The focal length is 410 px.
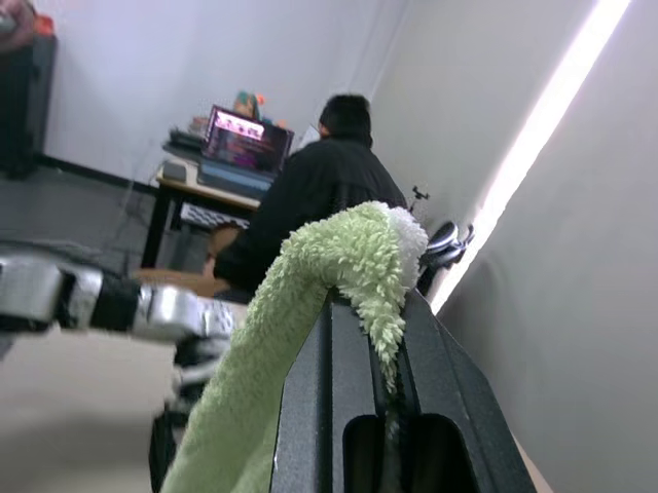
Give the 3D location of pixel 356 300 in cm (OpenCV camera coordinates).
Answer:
(0.6, 1.0, 7.8)

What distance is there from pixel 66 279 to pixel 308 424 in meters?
0.362

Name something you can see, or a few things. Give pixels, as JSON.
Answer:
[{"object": "person", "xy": [309, 196]}]

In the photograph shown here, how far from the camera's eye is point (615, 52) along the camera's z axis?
101.5 cm

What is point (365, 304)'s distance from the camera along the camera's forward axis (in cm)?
7.7

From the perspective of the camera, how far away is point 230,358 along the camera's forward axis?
114mm

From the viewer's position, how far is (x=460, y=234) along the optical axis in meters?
1.050

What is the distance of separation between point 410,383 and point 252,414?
0.211 feet

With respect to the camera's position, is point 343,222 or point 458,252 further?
point 458,252

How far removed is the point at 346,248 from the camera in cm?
8.8

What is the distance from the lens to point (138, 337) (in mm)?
378

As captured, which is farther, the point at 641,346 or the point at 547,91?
the point at 547,91

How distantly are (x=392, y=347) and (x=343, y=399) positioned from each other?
0.013 m

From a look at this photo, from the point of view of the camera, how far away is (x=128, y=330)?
37.2 centimetres

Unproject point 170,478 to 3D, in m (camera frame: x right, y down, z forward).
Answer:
(-0.051, 0.075, 0.132)

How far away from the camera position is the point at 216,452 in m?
0.121

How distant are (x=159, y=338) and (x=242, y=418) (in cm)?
30.1

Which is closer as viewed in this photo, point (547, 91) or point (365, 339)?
point (365, 339)
